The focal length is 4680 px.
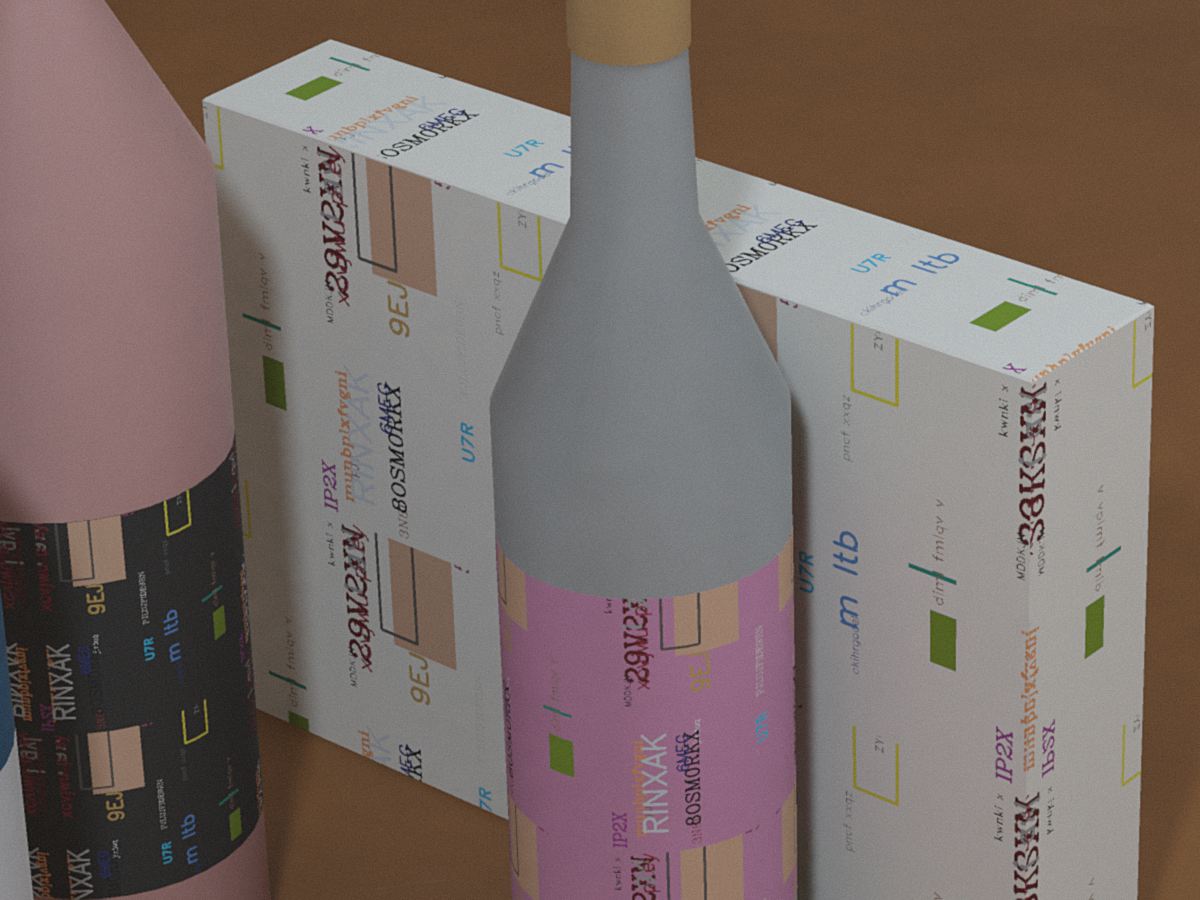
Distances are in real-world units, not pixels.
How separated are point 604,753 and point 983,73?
0.680 metres

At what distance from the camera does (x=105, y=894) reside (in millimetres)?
1248

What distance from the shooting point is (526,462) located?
1157 millimetres

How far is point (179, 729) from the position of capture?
48.60 inches

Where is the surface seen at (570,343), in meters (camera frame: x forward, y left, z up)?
(1.147, 0.007, 0.026)

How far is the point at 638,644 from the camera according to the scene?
116.7 cm

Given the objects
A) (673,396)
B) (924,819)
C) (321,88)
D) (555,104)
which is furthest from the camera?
(555,104)

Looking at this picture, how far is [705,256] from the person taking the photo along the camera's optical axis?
1149 mm

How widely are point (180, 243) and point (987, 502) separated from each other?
0.700ft

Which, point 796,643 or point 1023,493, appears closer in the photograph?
point 1023,493

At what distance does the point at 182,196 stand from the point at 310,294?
0.144 metres

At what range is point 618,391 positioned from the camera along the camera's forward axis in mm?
1143

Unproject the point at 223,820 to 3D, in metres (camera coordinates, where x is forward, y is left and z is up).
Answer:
(1.258, 0.101, -0.100)

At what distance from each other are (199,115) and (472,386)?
53.6 cm

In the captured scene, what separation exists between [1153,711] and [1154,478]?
145 mm

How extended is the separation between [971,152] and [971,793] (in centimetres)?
56.6

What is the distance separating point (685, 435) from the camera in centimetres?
114.5

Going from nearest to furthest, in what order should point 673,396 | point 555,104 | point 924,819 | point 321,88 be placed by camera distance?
point 673,396
point 924,819
point 321,88
point 555,104

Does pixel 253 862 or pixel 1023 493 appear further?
pixel 253 862

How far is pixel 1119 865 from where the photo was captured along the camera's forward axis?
1.255 metres

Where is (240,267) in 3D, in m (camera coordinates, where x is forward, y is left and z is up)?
(1.333, 0.102, 0.052)

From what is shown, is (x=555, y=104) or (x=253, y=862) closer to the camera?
(x=253, y=862)

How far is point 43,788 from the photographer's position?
4.046ft
